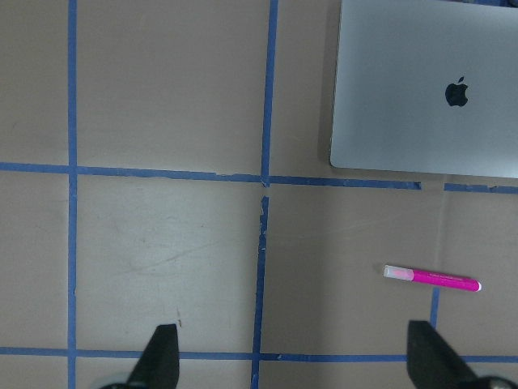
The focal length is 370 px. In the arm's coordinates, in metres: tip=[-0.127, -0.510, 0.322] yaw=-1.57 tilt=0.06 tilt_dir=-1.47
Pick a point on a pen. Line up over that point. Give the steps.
Pen: pixel (432, 278)
Going straight down, the gripper lands at: (256, 215)
Offset right in the image ≈ 0.233 m
Offset up in the image ≈ -0.087 m
Image right, in the arm's axes = (cos(yaw), sin(yaw)) = (cos(-1.57), sin(-1.57)) = (0.001, -1.000)
Image up, in the arm's axes = (-sin(yaw), cos(yaw)) = (1.000, 0.001)
Move = offset right · image right + offset up · image up = 0.233 · (0.001, -1.000) + (-0.087) · (1.000, 0.001) = (-0.087, -0.233) m
Target = tip + move = (-0.127, -0.510) + (-0.087, -0.233) = (-0.214, -0.743) m
Length of the move = √((-0.087)² + (-0.233)²) = 0.249 m
Lined up to begin with (within 0.02 m)? 0.249 ≥ 0.02, so no
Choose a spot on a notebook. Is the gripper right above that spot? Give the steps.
Notebook: pixel (428, 88)
Going straight down, the gripper lands at: (256, 215)
Offset right in the image ≈ 0.218 m
Offset up in the image ≈ 0.159 m
Image right, in the arm's axes = (cos(yaw), sin(yaw)) = (cos(-1.57), sin(-1.57)) = (0.001, -1.000)
Image up, in the arm's axes = (-sin(yaw), cos(yaw)) = (1.000, 0.001)
Move = offset right · image right + offset up · image up = 0.218 · (0.001, -1.000) + 0.159 · (1.000, 0.001) = (0.159, -0.218) m
Target = tip + move = (-0.127, -0.510) + (0.159, -0.218) = (0.032, -0.728) m
Length of the move = √(0.159² + (-0.218)²) = 0.270 m
Lined up (within 0.02 m)? 0.270 ≥ 0.02, so no
